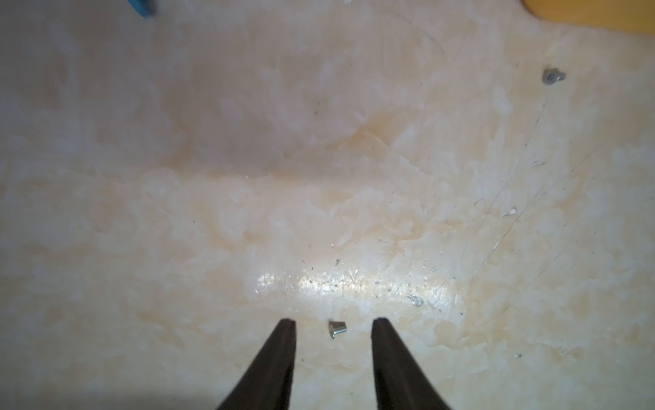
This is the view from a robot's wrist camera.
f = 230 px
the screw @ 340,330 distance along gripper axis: 80 millimetres
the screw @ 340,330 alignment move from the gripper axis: right: 10 millimetres and down: 111 millimetres
